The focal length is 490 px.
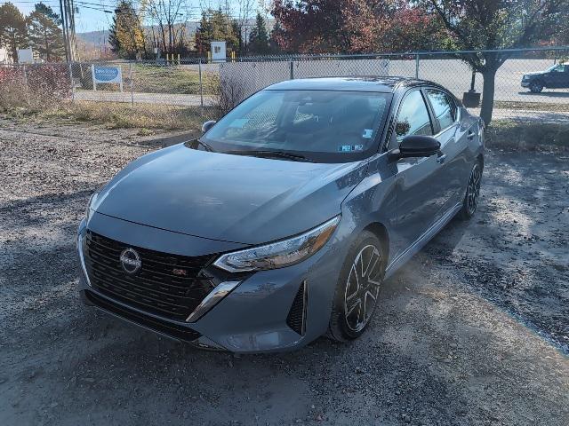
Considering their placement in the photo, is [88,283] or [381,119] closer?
[88,283]

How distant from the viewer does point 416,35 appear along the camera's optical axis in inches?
477

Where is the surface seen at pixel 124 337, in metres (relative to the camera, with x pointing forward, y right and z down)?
(3.16, -1.03, 0.80)

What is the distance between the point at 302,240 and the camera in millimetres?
2570

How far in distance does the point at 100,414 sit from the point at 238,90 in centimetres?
1167

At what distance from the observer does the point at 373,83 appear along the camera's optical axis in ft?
13.6

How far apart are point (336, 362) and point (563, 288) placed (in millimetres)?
2116

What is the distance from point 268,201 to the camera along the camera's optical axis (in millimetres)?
2744

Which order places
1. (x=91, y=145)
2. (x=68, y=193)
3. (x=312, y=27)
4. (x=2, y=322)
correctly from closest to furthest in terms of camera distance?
(x=2, y=322) → (x=68, y=193) → (x=91, y=145) → (x=312, y=27)

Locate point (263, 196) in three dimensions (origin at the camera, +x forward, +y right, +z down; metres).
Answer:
(2.79, -0.12, -0.09)

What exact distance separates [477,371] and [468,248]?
204 centimetres

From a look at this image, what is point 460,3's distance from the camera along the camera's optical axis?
10836 millimetres

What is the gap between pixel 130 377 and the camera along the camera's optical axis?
2.79m

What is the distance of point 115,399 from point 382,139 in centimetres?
237

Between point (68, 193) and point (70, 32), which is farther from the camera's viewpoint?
point (70, 32)

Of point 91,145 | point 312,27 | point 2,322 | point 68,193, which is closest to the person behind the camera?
point 2,322

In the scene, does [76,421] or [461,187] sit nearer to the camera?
[76,421]

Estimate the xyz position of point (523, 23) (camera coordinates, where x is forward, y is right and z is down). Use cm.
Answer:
(1077, 522, -415)

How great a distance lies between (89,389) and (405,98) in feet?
9.97

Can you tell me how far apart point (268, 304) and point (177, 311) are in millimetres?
477

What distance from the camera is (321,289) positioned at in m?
2.66

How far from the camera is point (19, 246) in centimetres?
461

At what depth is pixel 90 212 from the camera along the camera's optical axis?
300 cm
